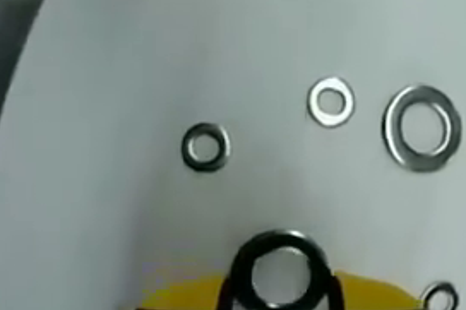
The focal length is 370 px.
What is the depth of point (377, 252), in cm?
13.2
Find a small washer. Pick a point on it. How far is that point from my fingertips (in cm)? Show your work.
Where the fingertips would meet: pixel (275, 286), depth ≈ 12.5 cm
Small washer: pixel (329, 84), depth ≈ 14.4 cm
Forward = object depth - fingertip depth = 14.4 - 12.5 = 1.9 cm
Right of the fingertips ≈ 2.2 cm
Down from the fingertips ≈ -7.6 cm
Total distance = √(forward² + right² + down²) = √(1.9² + 2.2² + (-7.6)²) = 8.1 cm
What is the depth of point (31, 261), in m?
0.132
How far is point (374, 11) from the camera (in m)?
0.151
